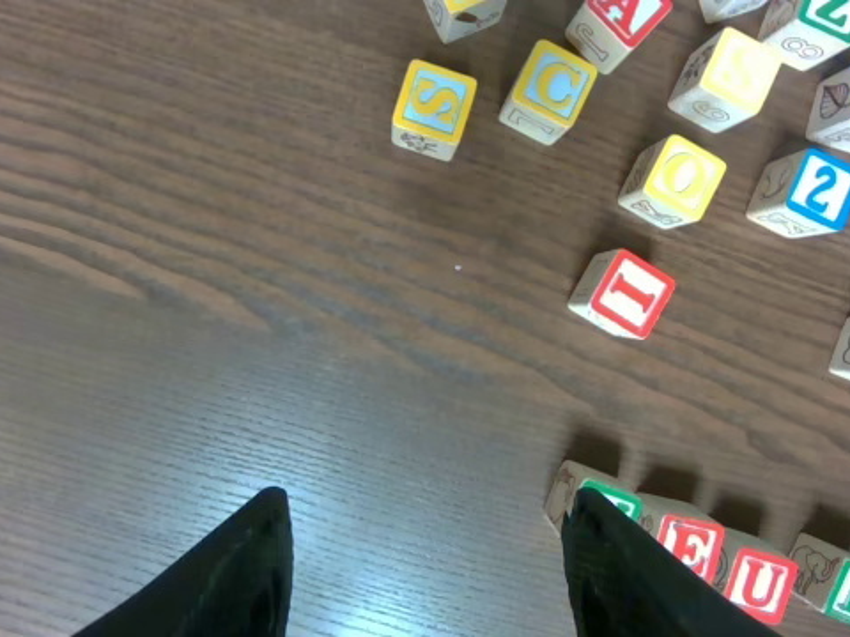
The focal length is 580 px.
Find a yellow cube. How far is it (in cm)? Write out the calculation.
Position in the image: (438, 91)
Edge pixels: (419, 150), (446, 70)
Size in pixels = sqrt((446 - 419)**2 + (150 - 70)**2) = 84 px
Actual size ~ 3.5 cm
Distance = focal length * actual size / size in pixels = 580 * 3.5 / 84 = 24.2 cm
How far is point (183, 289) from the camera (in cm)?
26.7
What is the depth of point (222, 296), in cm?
26.8
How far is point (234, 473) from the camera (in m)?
0.271
